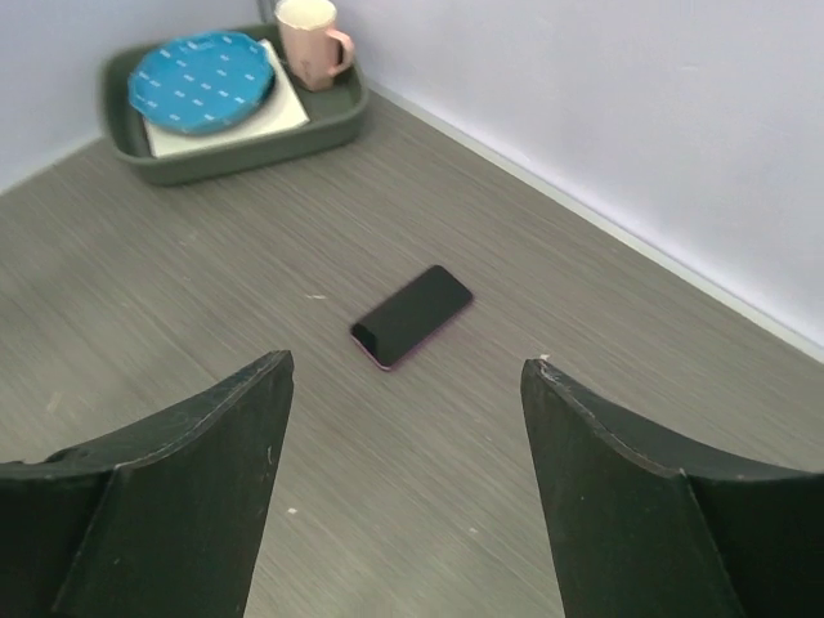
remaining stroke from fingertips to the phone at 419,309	0.29 meters
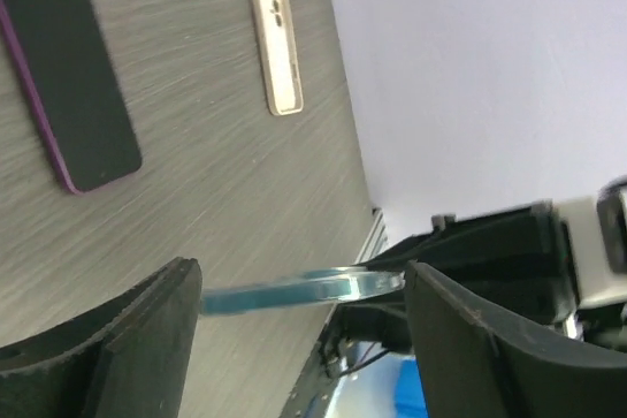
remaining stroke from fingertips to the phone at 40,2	0.20 meters
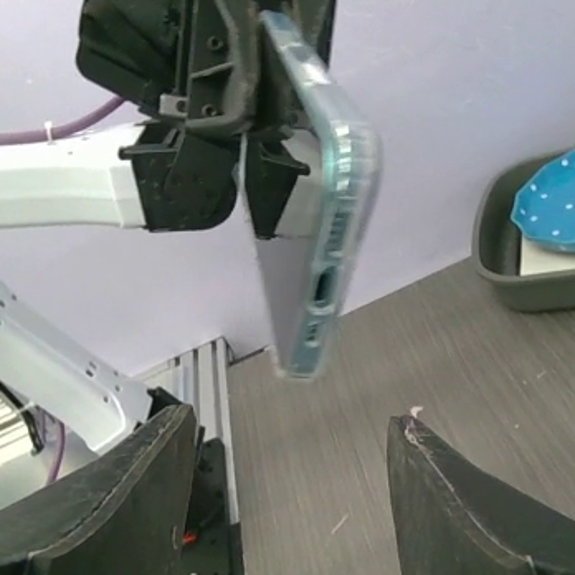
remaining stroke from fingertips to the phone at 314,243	0.04 meters
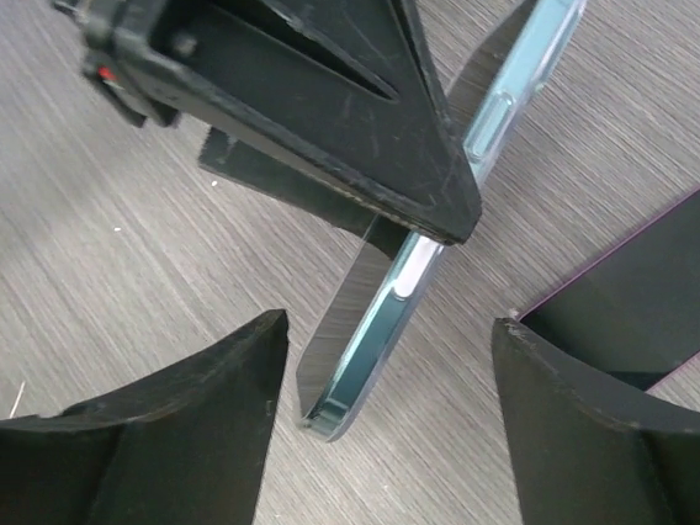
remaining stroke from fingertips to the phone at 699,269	0.09 meters
